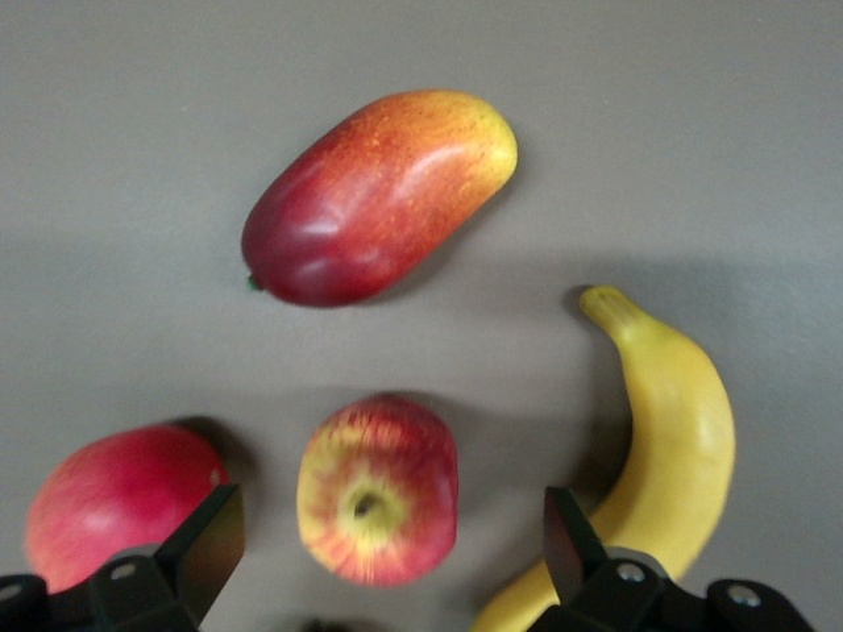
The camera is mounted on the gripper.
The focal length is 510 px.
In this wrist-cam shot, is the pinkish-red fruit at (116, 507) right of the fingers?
Nope
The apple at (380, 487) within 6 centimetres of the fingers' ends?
Yep
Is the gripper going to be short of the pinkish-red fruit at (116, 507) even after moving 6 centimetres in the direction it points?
Nope
